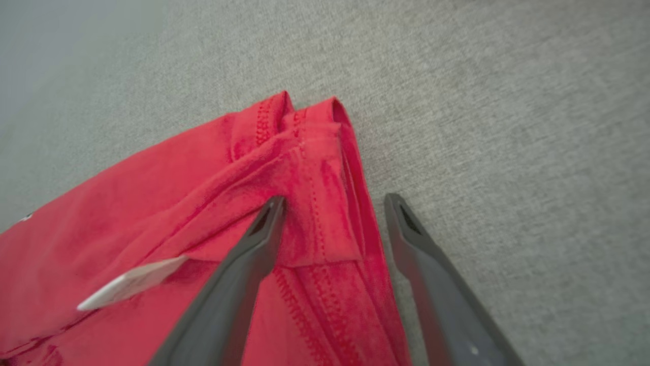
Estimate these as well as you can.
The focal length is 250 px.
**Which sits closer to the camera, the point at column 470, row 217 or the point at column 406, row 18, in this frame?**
The point at column 470, row 217.

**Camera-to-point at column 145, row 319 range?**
0.120 m.

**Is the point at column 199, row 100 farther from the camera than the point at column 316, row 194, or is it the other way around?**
The point at column 199, row 100.

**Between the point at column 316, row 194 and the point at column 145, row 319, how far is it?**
0.108 m.

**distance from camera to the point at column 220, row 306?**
0.062 m.

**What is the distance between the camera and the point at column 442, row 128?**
0.095 m.

